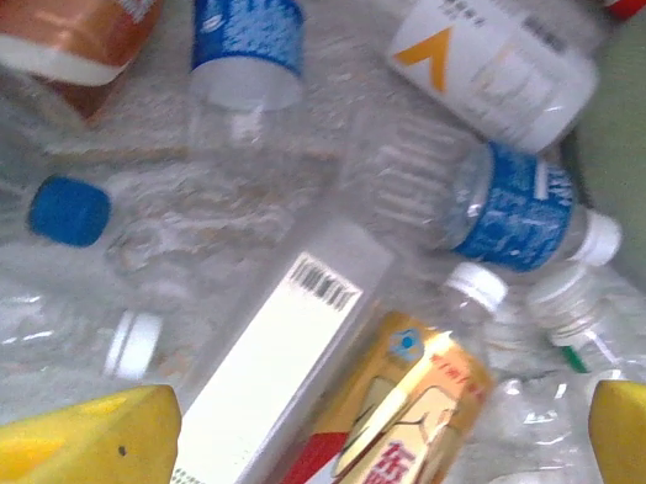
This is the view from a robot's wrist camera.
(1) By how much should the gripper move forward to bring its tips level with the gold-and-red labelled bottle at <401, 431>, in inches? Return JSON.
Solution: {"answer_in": 3.3}
